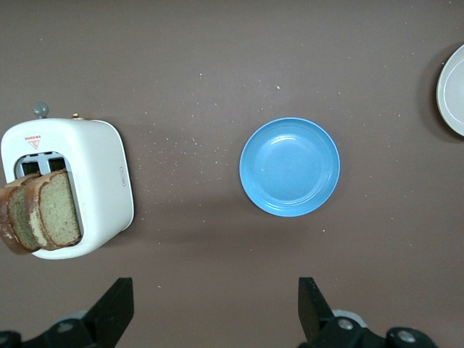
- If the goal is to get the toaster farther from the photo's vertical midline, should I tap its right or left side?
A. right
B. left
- A.
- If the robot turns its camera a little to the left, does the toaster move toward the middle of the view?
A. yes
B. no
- A.
